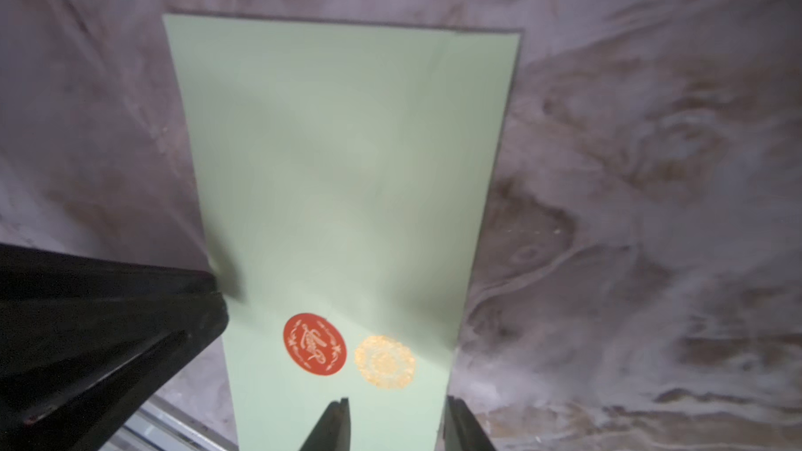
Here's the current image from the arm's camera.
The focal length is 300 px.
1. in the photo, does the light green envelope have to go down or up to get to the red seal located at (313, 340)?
Down.
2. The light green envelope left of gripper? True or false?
True.
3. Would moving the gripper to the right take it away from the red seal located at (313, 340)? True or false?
True.
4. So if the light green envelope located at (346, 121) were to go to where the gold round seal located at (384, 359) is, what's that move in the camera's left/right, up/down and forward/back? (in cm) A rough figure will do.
1 cm right, 8 cm down and 3 cm forward.
